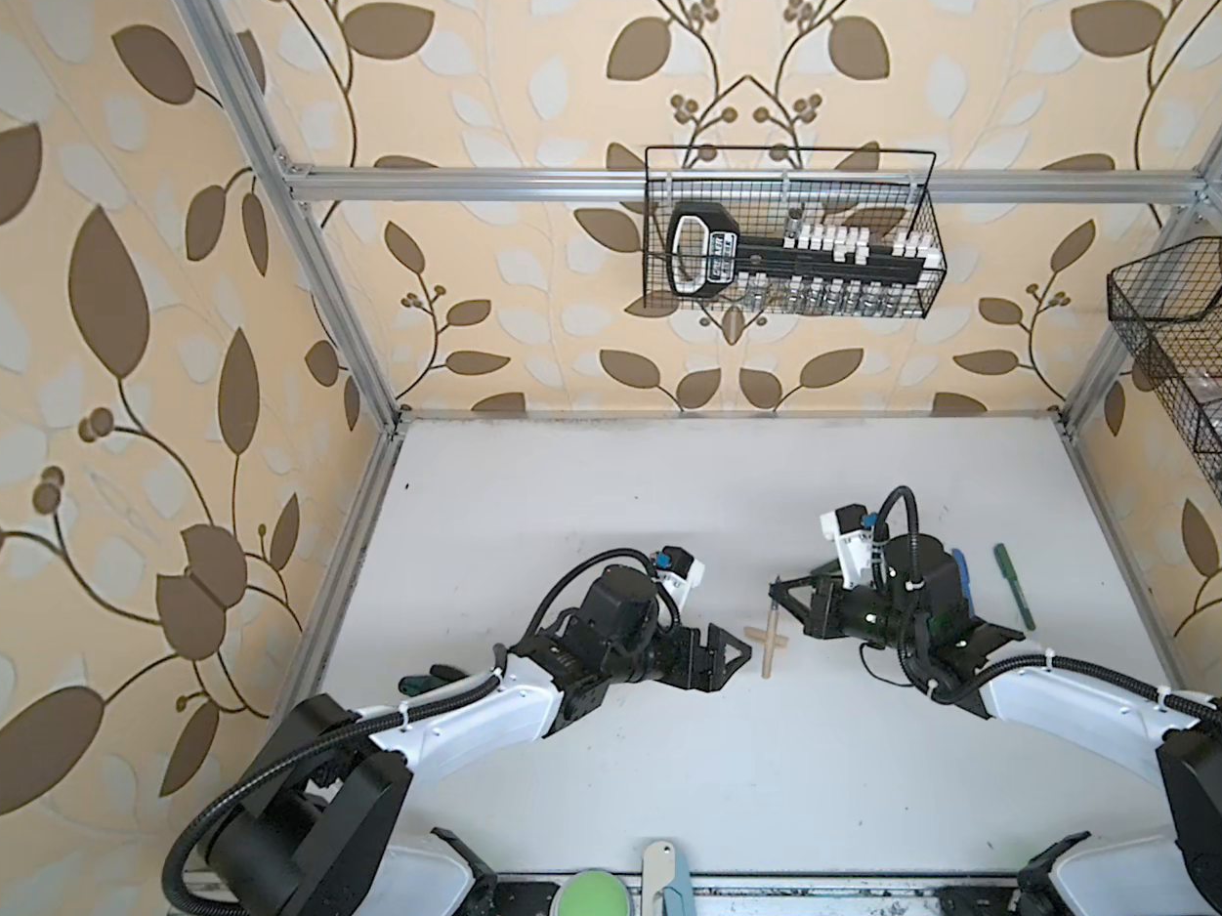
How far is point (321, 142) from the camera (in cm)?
91.6
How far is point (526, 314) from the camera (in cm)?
110.6
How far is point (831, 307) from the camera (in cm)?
89.8
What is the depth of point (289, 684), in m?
0.98
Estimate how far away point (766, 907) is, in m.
0.77
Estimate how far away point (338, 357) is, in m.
1.13
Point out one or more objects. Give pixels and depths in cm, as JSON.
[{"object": "green pen", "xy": [1000, 552], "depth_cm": 104.6}, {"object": "beige blue handled tool", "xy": [666, 877], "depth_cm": 74.6}, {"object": "black socket holder tool", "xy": [705, 253], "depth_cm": 84.8}, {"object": "green push button", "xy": [591, 913], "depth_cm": 73.8}]
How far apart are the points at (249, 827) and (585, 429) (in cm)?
83.6
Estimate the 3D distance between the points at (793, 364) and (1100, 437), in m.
0.52
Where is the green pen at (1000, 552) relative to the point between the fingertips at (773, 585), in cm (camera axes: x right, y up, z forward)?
35.5, 2.2, 19.4
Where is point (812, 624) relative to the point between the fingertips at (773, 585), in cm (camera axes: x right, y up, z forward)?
2.9, -2.8, -9.6
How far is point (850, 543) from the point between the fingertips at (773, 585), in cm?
11.4
